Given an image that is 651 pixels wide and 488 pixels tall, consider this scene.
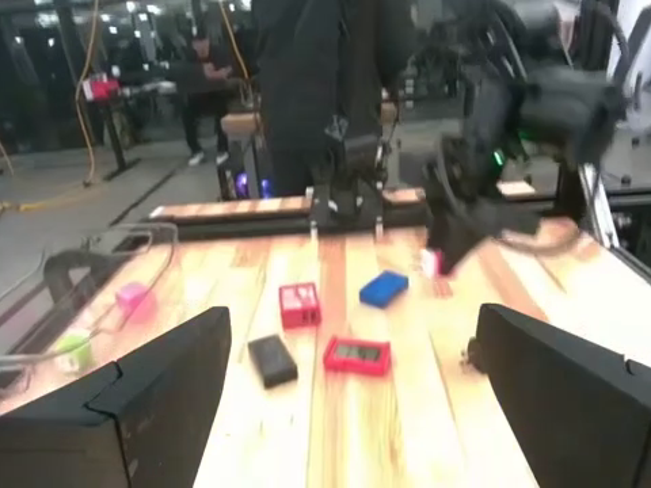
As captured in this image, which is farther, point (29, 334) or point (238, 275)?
point (238, 275)

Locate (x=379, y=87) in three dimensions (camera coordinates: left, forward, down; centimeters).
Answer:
(-8.2, 67.3, -23.9)

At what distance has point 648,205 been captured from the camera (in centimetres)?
70.7

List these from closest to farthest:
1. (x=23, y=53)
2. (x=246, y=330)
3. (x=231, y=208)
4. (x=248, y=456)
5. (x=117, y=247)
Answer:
(x=248, y=456) < (x=246, y=330) < (x=117, y=247) < (x=231, y=208) < (x=23, y=53)

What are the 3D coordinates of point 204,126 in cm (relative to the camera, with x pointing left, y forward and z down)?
(123.3, 445.1, -119.1)

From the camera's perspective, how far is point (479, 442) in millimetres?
352

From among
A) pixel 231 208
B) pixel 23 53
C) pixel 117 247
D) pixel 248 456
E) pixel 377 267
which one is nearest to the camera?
pixel 248 456

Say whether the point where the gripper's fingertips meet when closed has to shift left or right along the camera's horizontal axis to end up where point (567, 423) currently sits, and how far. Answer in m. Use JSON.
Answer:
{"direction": "right", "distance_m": 0.033}

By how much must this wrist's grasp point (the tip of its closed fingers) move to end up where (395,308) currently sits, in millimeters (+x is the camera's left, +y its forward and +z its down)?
(-76, 424, 58)

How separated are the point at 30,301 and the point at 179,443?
0.62m

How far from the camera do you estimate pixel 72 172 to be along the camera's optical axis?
14.442ft

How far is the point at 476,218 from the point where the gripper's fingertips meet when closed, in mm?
339

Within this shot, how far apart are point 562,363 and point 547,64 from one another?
15.93 inches

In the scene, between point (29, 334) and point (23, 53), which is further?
point (23, 53)

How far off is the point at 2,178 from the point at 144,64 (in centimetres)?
184.5

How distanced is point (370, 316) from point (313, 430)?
0.576 feet

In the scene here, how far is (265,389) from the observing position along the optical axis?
42.8 cm

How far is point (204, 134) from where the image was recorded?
176.71 inches

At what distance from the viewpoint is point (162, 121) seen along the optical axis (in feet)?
14.89

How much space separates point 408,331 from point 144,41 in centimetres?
460.3

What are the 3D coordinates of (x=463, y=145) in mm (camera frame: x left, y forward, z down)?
(-136, 436, -97)

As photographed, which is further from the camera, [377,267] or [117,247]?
[117,247]

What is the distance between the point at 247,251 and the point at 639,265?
0.56 m

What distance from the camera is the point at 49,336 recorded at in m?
0.53

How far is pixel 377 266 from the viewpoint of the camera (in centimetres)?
63.3

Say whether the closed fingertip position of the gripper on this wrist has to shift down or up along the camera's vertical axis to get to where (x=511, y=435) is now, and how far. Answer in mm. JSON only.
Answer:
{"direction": "down", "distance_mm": 136}

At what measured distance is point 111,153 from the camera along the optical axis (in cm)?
461.4
